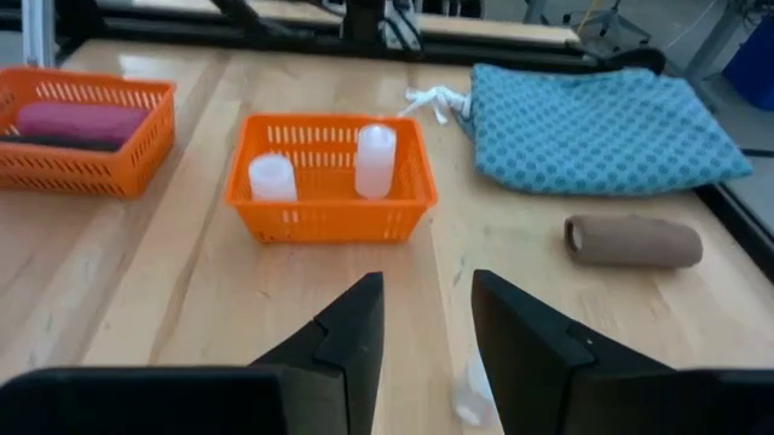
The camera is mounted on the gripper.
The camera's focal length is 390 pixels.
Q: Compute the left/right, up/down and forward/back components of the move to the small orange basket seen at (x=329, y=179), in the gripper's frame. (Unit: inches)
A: left: 2.6 in / down: 1.4 in / forward: 10.3 in
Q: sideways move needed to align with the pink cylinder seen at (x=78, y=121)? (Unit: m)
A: left: 0.280 m
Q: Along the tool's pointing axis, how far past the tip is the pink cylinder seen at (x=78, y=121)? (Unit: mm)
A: 250 mm
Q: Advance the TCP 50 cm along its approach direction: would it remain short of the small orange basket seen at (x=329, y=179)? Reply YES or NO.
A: NO
